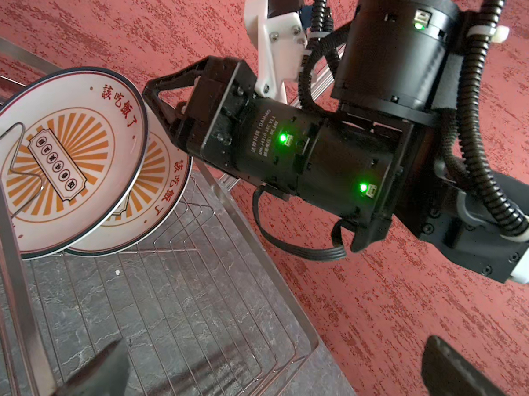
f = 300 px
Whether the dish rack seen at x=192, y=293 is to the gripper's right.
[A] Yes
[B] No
B
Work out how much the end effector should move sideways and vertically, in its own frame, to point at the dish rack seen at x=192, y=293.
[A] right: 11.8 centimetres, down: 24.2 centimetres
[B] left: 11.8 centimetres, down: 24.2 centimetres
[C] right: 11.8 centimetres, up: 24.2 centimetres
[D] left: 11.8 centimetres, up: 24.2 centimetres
B
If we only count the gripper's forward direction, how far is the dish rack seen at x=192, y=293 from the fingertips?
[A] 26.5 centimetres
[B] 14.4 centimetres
A
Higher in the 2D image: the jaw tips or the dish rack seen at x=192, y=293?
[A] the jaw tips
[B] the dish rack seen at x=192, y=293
B
